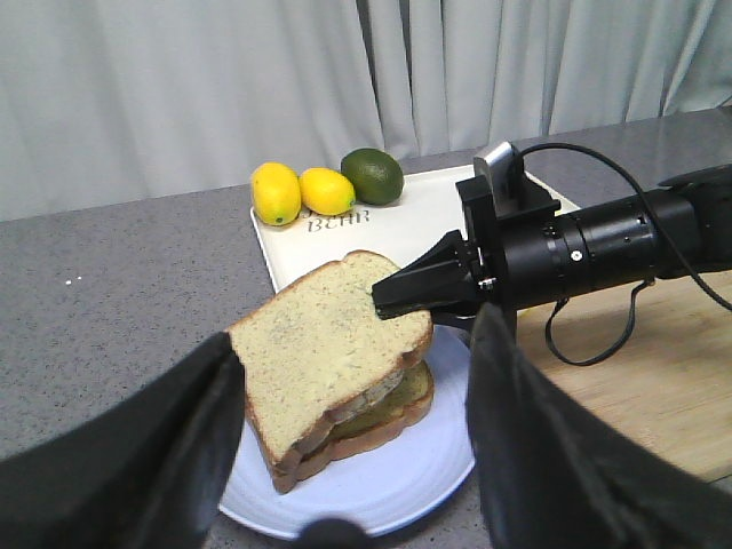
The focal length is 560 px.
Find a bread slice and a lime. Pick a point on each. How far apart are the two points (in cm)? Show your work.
Bread slice: at (321, 359), depth ≈ 36.6 cm
Lime: at (374, 174), depth ≈ 69.0 cm
Gap across the image ≈ 16.9 cm
Depth gap = 69.0 - 36.6 = 32.4 cm
Straight-line distance = √(gap across the image² + depth gap²) = √(16.9² + 32.4²) = 36.5 cm
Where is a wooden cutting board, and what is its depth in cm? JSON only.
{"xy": [661, 389], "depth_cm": 42.2}
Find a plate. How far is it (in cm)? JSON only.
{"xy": [380, 488], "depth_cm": 37.7}
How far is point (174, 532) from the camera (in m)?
0.084
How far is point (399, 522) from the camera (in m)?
0.337
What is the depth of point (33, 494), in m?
0.062
